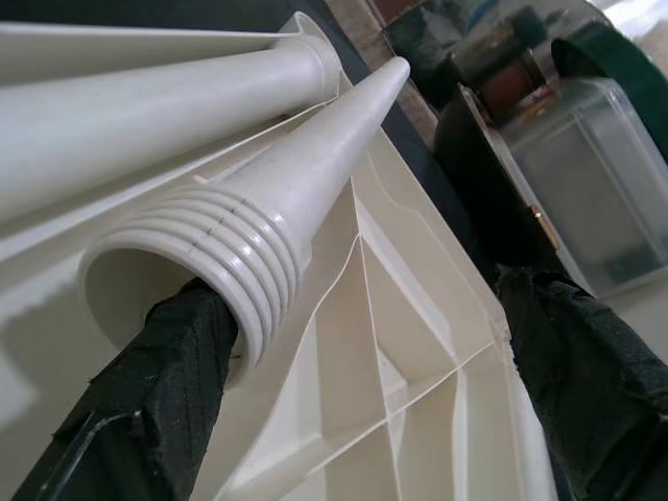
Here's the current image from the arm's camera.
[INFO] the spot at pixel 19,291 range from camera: 105 millimeters
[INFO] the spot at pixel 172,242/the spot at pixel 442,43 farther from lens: The spot at pixel 442,43
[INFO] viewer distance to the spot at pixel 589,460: 71 millimeters
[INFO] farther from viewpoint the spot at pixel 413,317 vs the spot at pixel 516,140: The spot at pixel 516,140
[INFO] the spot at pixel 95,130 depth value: 120 millimeters
